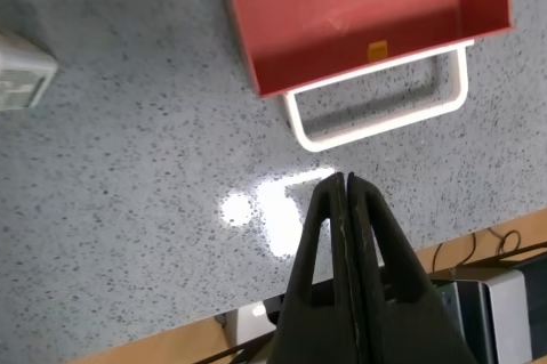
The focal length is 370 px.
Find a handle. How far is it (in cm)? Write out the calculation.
Location: (401, 119)
Edges: (292, 124), (467, 72)
Size in the image = sqrt((467 - 292)^2 + (124 - 72)^2) = 183 px
Physical size: about 14.9 cm
Depth = focal length * physical size / size in the image = 370 * 14.9 / 183 = 30.1 cm
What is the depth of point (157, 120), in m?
0.287
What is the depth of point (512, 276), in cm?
46.0
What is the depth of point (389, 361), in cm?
6.8
